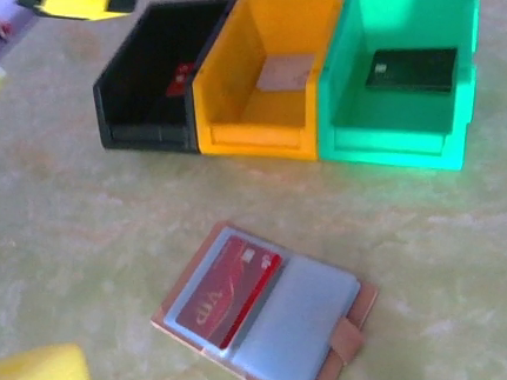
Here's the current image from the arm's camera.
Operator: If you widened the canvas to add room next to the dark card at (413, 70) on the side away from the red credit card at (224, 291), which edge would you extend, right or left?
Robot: Right
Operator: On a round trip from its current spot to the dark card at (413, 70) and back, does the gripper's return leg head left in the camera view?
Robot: Yes
